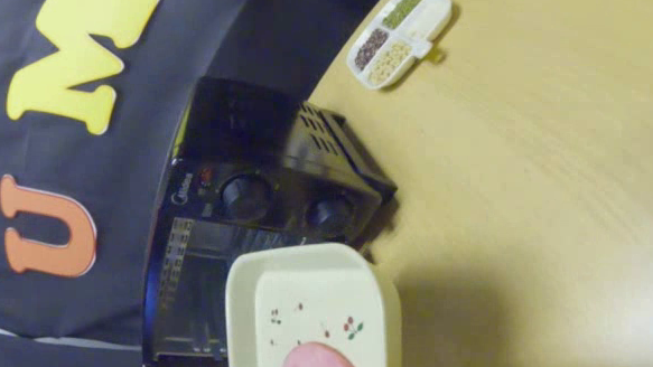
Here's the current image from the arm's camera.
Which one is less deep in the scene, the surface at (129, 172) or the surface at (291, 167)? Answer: The surface at (291, 167).
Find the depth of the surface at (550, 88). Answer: ~21.7 cm.
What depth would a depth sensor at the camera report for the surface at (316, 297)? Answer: ~17.2 cm.
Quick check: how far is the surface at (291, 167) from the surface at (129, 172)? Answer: ~62.5 cm.
